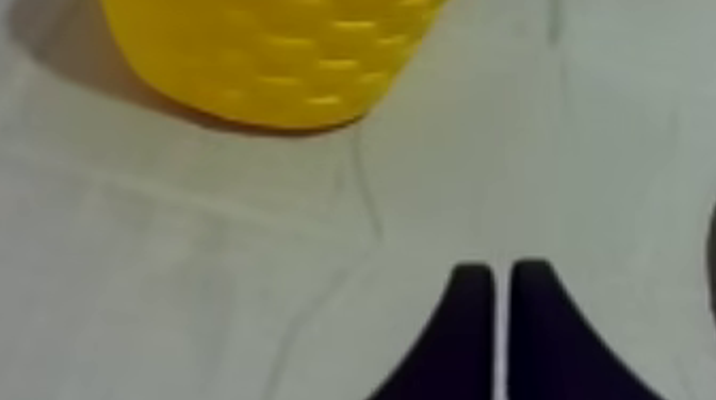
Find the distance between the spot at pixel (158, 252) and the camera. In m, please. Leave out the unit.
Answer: 0.344
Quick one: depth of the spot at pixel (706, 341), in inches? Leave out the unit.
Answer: 13.9
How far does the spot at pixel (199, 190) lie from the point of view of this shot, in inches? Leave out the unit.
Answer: 14.6
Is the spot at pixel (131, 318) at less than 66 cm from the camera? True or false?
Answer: True
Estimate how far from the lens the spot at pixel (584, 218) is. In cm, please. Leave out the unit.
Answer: 39.6
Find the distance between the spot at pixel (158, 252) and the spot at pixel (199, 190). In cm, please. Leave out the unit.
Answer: 4.0
